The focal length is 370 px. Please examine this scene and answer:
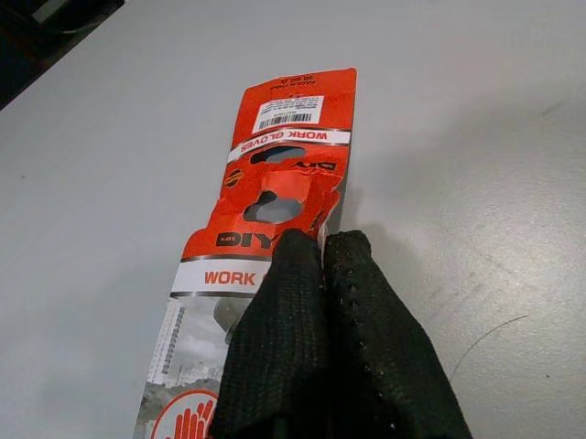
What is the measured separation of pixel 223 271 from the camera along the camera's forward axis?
0.380 feet

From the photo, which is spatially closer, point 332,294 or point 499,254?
point 332,294

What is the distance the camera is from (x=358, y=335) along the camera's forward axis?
62 millimetres

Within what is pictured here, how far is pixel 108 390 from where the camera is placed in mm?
125

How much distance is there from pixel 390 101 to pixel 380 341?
0.330ft

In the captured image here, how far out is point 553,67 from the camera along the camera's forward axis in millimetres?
119

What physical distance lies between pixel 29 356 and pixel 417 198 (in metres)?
0.166

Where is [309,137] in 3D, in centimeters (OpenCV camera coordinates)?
(0.6, -3.1, 14.4)

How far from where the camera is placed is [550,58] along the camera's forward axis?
0.120 metres

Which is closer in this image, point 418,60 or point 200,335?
point 200,335

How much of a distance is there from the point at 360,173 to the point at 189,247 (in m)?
0.064

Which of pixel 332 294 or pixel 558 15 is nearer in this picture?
pixel 332 294

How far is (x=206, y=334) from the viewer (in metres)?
0.110

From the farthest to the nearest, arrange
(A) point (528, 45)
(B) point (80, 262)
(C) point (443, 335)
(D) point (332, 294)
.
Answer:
(B) point (80, 262), (A) point (528, 45), (C) point (443, 335), (D) point (332, 294)

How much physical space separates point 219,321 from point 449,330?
0.209 ft

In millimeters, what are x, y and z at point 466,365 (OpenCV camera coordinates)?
(42, 36, 90)

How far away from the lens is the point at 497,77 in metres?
0.125

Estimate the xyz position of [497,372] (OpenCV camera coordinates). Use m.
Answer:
(0.048, 0.037, 0.087)

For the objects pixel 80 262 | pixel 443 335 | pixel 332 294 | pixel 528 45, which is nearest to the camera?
pixel 332 294

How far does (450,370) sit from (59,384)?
0.453 feet

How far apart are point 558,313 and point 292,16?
7.67 inches

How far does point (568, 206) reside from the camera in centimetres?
10.0

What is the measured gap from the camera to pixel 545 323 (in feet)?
0.293
